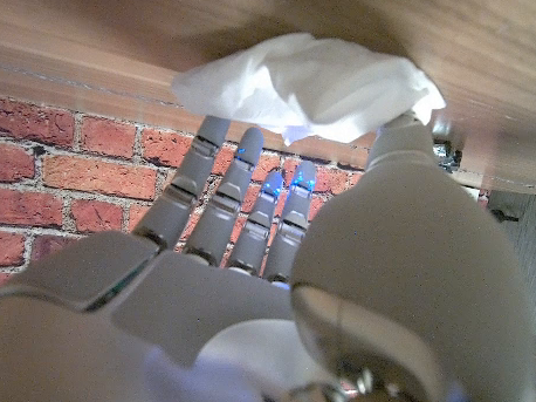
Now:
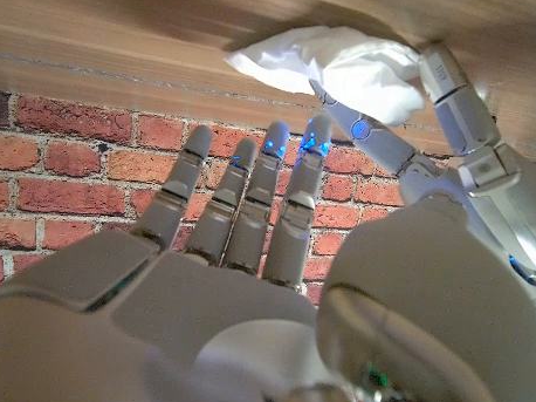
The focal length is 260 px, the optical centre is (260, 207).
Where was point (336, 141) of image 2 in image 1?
[306, 157]
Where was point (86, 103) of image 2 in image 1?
[19, 99]
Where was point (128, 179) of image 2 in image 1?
[67, 188]
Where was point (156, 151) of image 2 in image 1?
[102, 158]
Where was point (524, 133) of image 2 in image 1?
[491, 167]
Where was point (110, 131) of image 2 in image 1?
[48, 133]
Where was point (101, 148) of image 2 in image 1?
[36, 151]
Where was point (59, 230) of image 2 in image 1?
out of view
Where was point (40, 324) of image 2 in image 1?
on the gripper
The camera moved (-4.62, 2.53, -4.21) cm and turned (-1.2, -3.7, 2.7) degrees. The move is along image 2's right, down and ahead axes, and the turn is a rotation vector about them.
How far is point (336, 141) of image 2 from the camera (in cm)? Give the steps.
Match in image 1: (306, 157)
Lens distortion: small
Corrected for the turn = (306, 157) rotated by (1.2, 3.7, -2.7) degrees = (321, 148)
Shift in x = 321 - 336 = -15 px
Pixels from centre = 321 - 260 = 61 px
Depth = (focal length · move right - pixels from centre · move ahead) / shift = (260 · (-4.62) - 61 · (-4.21)) / (-15) = (-1201.2 - (-256.81)) / (-15) = -944.39 / (-15) = 63.0 cm
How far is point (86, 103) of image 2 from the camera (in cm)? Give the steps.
Match in image 1: (19, 99)
Lens distortion: small, but non-square pixels can throw off triangulation
Estimated depth ≈ 48.6 cm
